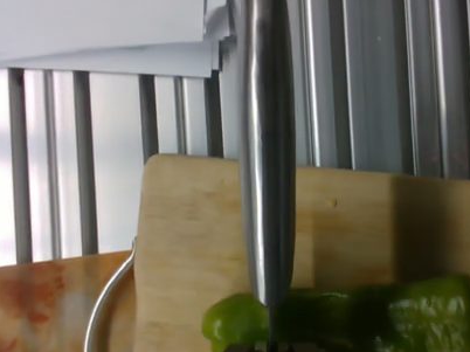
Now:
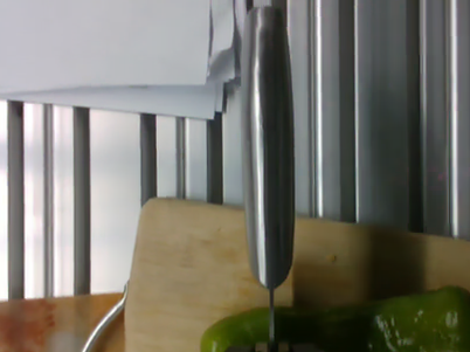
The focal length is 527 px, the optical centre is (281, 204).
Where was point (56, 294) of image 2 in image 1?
[64, 255]
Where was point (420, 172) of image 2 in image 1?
[411, 119]
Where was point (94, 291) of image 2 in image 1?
[102, 250]
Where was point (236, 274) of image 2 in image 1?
[241, 223]
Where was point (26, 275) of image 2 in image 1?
[33, 237]
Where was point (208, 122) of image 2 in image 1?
[205, 80]
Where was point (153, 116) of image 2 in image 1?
[151, 76]
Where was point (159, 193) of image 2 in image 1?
[161, 149]
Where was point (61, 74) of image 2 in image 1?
[59, 39]
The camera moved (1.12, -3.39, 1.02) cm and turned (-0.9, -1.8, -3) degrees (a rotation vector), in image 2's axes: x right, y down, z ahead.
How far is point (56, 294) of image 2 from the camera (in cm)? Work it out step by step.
Same point in image 1: (64, 255)
Lens distortion: small
With the camera's turn undone = (64, 255) rotated by (0.9, 1.8, 3) degrees = (81, 235)
Shift in y = 235 - 294 = -59 px
Pixels from centre = 235 - 204 = 31 px
Depth = (focal length * move down - pixels from centre * move ahead) / shift = (527 * (-3.39) - 31 * 1.02) / (-59) = (-1786.53 - 31.62) / (-59) = -1818.15 / (-59) = 30.8 cm
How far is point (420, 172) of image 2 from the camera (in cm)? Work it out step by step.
Same point in image 1: (411, 119)
Lens distortion: small
With the camera's turn undone = (411, 119) rotated by (0.9, 1.8, 3) degrees = (434, 117)
Shift in y = 117 - 172 = -55 px
Pixels from centre = 117 - 204 = -87 px
Depth = (focal length * move down - pixels from centre * move ahead) / shift = (527 * (-3.39) - (-87) * 1.02) / (-55) = (-1786.53 - (-88.74)) / (-55) = -1697.79 / (-55) = 30.9 cm
